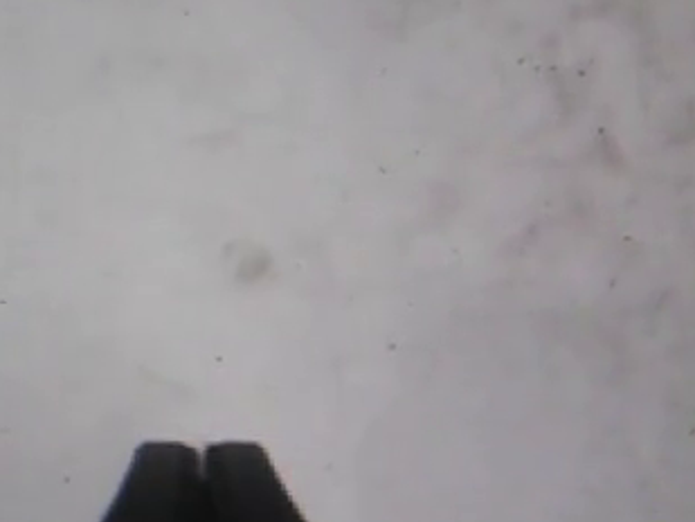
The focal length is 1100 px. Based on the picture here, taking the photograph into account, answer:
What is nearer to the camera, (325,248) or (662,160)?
(325,248)

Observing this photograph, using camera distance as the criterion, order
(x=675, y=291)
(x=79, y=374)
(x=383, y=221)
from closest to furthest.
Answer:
(x=79, y=374) < (x=383, y=221) < (x=675, y=291)

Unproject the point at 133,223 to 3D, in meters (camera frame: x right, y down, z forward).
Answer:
(-0.043, -0.007, 0.219)

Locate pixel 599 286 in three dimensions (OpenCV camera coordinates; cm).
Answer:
(5.6, 0.6, 25.8)

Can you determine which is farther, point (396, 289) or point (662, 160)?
point (662, 160)

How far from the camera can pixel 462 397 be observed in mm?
244

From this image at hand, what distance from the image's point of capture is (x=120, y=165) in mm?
219

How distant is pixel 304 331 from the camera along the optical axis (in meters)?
0.232

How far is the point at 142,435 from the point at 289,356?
0.113ft

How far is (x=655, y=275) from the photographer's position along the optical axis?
263 millimetres

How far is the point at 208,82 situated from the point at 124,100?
18 mm

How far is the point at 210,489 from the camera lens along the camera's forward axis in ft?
0.339

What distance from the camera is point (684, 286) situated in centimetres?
26.6

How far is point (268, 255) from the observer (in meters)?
0.230

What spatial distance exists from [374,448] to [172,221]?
0.064 m

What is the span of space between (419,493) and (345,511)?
0.017 metres

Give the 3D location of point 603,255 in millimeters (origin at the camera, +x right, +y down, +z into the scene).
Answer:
(57, -1, 259)

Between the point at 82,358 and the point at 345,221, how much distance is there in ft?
0.206

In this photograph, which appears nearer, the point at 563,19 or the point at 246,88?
the point at 246,88

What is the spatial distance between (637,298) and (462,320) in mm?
44

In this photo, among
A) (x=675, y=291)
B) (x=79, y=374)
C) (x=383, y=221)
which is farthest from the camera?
(x=675, y=291)

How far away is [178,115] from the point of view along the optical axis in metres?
0.224

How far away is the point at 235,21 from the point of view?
0.229 meters
